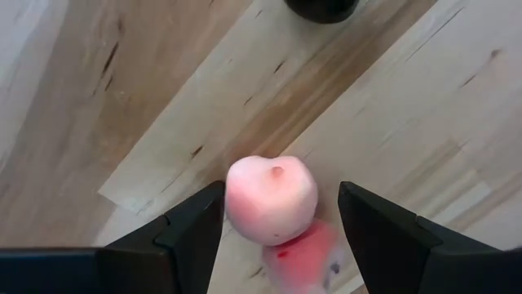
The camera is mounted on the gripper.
[request] lateral offset of the pale pink toy fruit at pixel (271, 200) from the gripper fingers, in cm?
[reply] left 0.7 centimeters
